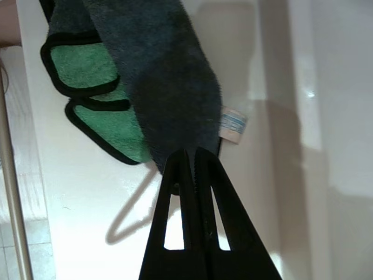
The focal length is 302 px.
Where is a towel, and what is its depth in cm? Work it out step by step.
Position in the image: (164, 70)
Edges: (54, 86), (219, 86)
Apparent size = 219 − 54 = 165 px
Real size ≈ 14.1 cm
Distance from the camera = focal length × real size ÷ apparent size = 302 × 14.1 ÷ 165 = 25.8 cm
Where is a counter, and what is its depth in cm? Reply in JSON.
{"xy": [90, 210], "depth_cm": 29.2}
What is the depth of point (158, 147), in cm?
24.5
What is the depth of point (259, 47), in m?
0.26
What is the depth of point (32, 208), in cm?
71.4
